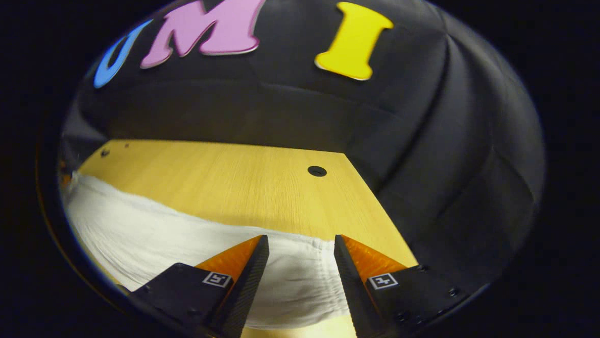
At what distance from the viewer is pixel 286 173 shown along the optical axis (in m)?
0.475

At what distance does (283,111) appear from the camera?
0.431m

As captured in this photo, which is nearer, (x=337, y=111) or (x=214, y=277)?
(x=214, y=277)

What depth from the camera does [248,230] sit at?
0.264 m

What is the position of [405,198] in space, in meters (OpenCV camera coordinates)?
(0.408, 0.131, 0.531)

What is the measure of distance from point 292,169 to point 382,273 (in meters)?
0.446

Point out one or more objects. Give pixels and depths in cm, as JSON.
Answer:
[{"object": "table", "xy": [236, 179], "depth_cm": 40.6}, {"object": "trousers", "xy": [175, 235], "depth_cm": 20.2}, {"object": "black cloth wall", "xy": [277, 107], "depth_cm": 41.9}]

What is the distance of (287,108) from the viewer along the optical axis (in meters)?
0.426

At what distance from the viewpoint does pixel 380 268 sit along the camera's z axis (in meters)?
0.077

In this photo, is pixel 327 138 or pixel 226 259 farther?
pixel 327 138

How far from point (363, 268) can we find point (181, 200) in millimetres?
367

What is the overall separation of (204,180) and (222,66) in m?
0.332

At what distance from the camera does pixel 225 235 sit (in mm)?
239

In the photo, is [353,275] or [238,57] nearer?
[353,275]

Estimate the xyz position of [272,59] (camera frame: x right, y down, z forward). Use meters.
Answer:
(-0.065, -0.300, 0.307)

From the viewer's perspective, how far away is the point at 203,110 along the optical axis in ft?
1.231

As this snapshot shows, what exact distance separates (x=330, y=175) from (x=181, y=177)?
44.3 cm

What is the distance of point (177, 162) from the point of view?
401mm
